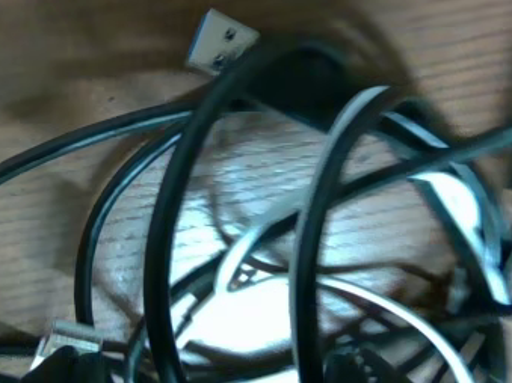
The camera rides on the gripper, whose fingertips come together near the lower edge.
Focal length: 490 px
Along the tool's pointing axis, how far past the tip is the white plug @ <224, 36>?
roughly 4.2 centimetres
